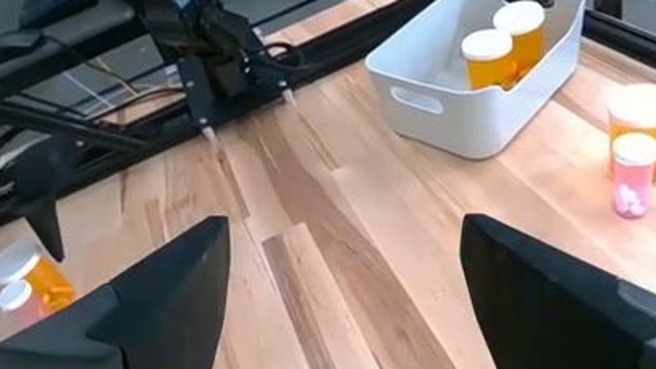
For the shortest reach from an image edge to the white bin at (466, 120), should the arm enter from the left or right edge?
Answer:
right
Imagine a barrier running down the left edge of the frame. Which would be nearer to it sideways, the white cap at (488, 42) or the pink bottle at (635, 146)?
Answer:
the white cap
Which side of the photo, top or bottom, should a crop start from so that the pink bottle at (635, 146) disappears before the white cap at (488, 42)?
Answer:
bottom
Which of the pink bottle at (635, 146) or the white cap at (488, 42) could be slid left, as the camera sees it, without getting any closer to the other?
Answer:
the white cap
What sign is the white bin at (466, 120)'s horizontal offset from centre if leftward counts as positive, positive or negative?
Answer:
negative
